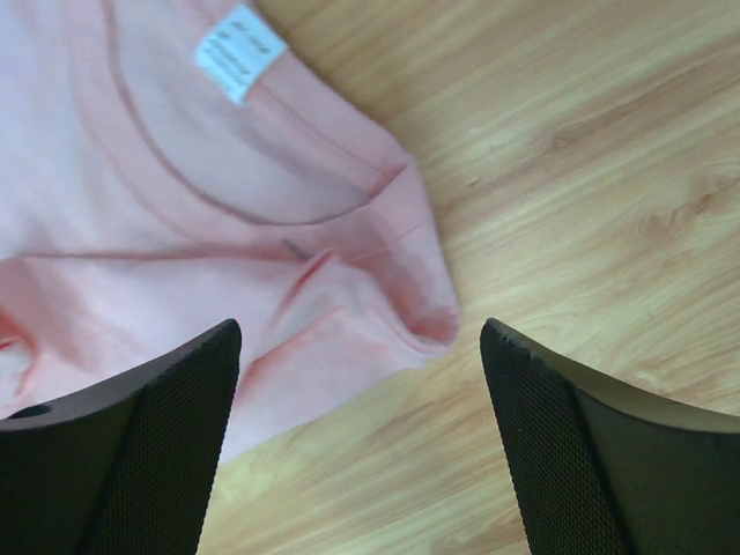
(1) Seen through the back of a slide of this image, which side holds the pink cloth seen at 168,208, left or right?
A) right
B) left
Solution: A
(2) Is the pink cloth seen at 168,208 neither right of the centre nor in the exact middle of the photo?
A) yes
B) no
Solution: A
